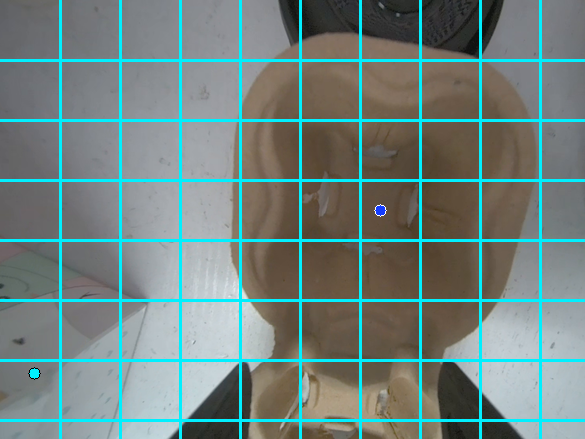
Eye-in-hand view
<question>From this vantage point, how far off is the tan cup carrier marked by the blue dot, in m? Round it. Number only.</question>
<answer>0.12</answer>
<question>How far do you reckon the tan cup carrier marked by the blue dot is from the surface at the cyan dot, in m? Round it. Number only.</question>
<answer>0.15</answer>
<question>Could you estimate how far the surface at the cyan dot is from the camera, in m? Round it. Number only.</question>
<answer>0.11</answer>
